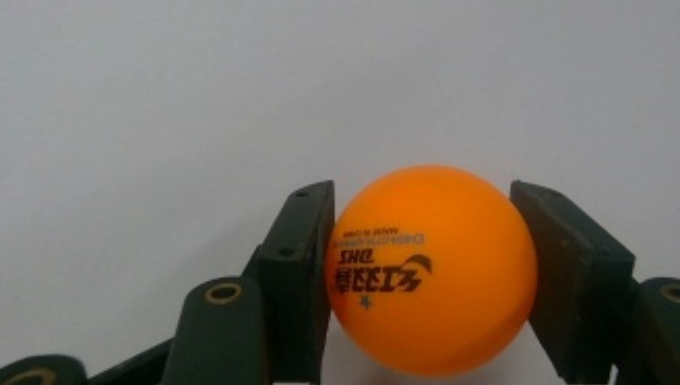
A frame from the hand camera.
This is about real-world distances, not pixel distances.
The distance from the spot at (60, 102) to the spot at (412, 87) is 126 mm.
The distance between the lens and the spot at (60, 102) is 168 mm.
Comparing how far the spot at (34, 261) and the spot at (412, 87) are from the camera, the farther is the spot at (412, 87).
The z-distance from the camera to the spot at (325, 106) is 162 mm.
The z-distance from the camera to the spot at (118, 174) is 150 mm.
